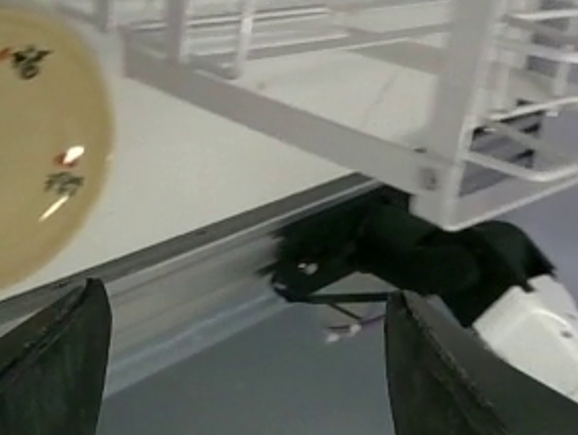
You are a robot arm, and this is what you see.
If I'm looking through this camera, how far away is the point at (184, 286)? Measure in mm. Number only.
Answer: 559
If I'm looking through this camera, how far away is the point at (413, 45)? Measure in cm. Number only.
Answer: 44.1
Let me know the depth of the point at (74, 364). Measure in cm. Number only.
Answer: 12.6
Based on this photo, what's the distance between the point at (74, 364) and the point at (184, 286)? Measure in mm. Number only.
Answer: 436
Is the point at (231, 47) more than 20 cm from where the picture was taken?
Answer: Yes
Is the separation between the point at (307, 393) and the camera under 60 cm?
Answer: No
